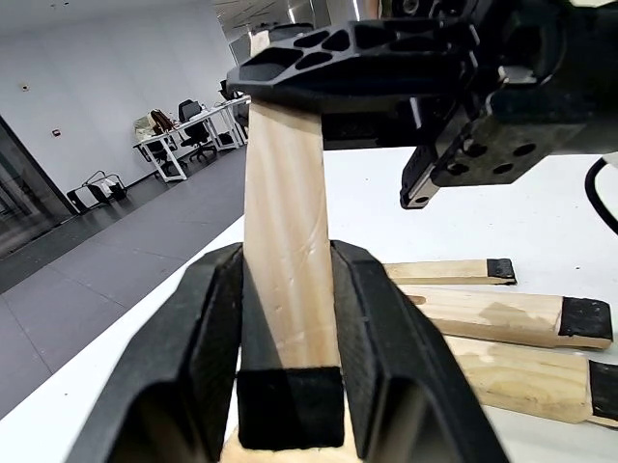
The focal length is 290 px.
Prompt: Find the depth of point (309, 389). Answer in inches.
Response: Relative to the camera, point (309, 389) sits at a depth of 3.1 in.

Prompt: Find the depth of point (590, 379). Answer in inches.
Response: Relative to the camera, point (590, 379) sits at a depth of 7.0 in.

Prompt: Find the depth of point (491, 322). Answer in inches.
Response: Relative to the camera, point (491, 322) sits at a depth of 9.1 in.

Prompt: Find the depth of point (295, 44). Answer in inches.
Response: Relative to the camera, point (295, 44) sits at a depth of 4.2 in.

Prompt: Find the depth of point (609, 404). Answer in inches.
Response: Relative to the camera, point (609, 404) sits at a depth of 6.5 in.

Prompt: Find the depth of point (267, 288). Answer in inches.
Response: Relative to the camera, point (267, 288) sits at a depth of 3.5 in.

